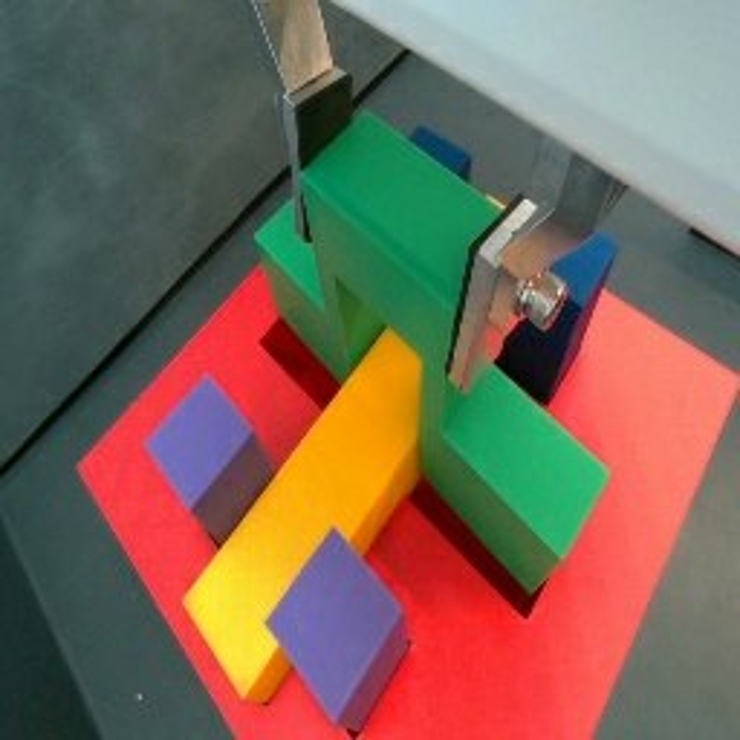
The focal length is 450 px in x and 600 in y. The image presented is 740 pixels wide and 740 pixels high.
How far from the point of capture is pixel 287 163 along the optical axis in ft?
1.24

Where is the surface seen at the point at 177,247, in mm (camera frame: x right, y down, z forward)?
(-137, -71, 338)

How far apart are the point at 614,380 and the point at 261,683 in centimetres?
18.3

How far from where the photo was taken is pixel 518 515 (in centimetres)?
15.8

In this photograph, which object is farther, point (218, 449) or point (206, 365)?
point (206, 365)

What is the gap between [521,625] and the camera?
0.18 metres

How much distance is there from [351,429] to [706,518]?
0.19m

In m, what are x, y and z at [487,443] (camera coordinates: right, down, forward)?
(0.048, 0.020, 0.172)

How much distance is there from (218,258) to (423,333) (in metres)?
0.26

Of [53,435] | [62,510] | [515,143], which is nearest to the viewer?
[62,510]

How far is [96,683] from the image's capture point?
237mm

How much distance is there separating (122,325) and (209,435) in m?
0.20

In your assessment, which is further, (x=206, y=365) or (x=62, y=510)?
(x=62, y=510)

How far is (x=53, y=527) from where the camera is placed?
277mm

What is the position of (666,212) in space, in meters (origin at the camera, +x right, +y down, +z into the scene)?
(0.217, -0.086, 0.319)

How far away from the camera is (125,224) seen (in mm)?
320

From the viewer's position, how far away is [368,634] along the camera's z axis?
131mm

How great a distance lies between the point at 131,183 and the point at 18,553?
0.640 ft

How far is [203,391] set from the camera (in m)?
0.17

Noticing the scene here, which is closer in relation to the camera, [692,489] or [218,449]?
[218,449]

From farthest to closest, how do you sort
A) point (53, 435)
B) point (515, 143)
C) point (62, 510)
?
point (515, 143) → point (53, 435) → point (62, 510)

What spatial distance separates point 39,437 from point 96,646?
0.416ft

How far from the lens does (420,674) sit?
0.567ft
